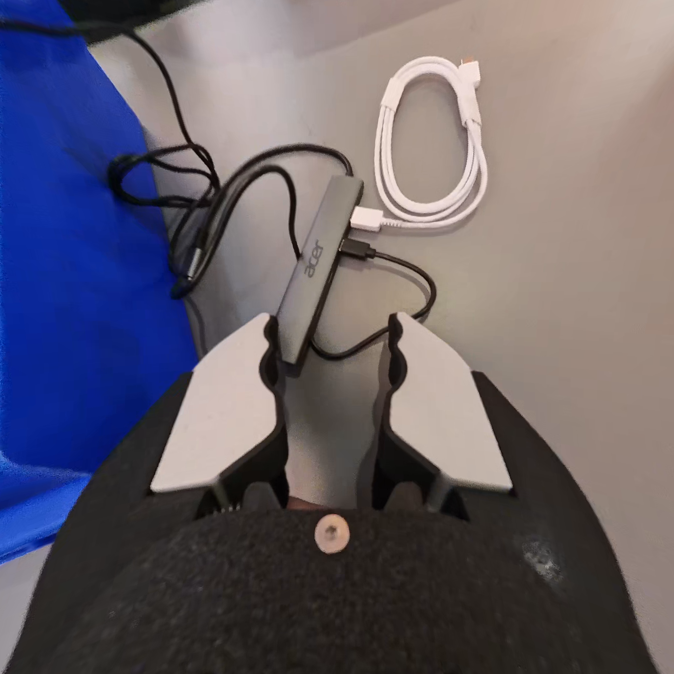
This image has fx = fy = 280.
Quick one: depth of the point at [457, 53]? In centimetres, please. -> The camera is 19.9 cm from the point at [457, 53].
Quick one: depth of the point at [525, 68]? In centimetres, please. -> The camera is 18.6 cm from the point at [525, 68].
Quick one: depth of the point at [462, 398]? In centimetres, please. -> The camera is 8.1 cm from the point at [462, 398].
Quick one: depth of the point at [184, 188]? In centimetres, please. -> The camera is 21.1 cm from the point at [184, 188].
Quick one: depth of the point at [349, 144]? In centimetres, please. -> The camera is 19.5 cm from the point at [349, 144].
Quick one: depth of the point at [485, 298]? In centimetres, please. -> The camera is 15.2 cm from the point at [485, 298].
